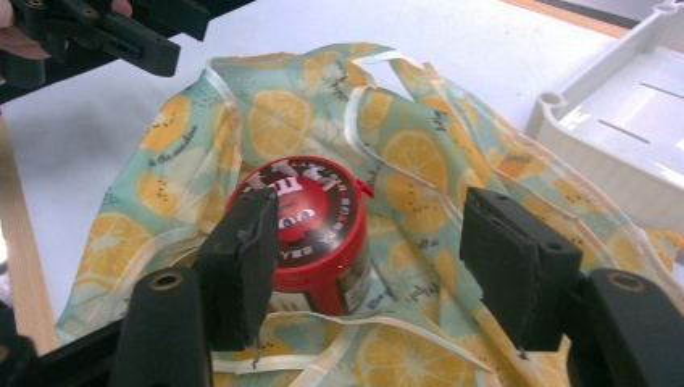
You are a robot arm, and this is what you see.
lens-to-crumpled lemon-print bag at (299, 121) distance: 22.0 centimeters
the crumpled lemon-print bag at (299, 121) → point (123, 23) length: 11.3 centimeters
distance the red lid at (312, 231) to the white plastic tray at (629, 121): 26.6 centimeters
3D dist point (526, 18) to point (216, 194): 36.6 centimeters
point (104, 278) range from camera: 15.0 centimeters
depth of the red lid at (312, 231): 14.5 centimeters
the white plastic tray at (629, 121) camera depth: 26.2 centimeters
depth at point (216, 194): 21.3 centimeters
